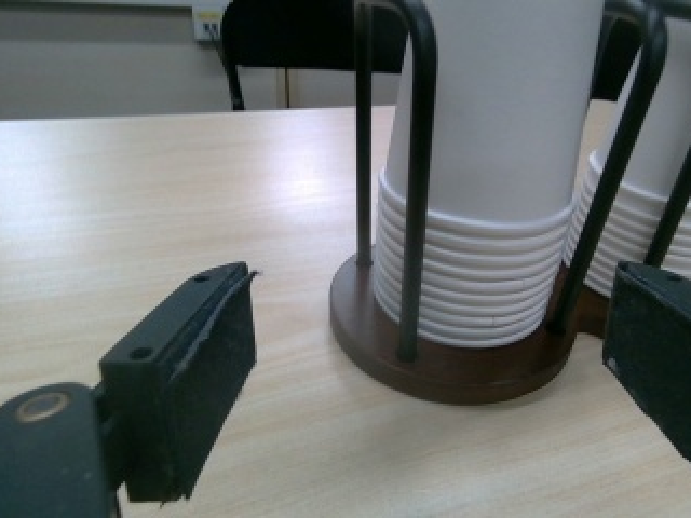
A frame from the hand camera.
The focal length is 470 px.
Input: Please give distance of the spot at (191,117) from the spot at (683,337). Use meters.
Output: Around 0.480 metres.
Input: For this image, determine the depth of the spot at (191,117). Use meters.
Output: Around 0.476 metres.
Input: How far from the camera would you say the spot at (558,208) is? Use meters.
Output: Around 0.154 metres.
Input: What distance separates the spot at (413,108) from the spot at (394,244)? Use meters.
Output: Around 0.059 metres.
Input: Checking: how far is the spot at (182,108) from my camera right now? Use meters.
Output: Around 1.514 metres.
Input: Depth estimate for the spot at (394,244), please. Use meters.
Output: Around 0.173 metres.
